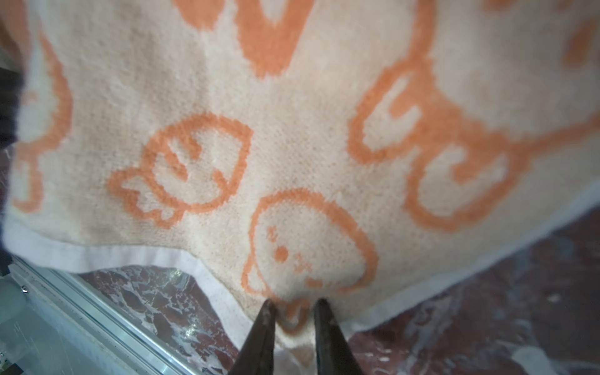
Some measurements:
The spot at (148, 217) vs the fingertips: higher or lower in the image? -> higher
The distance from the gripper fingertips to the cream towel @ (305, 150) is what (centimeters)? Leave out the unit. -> 7
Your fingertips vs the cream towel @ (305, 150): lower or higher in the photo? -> lower
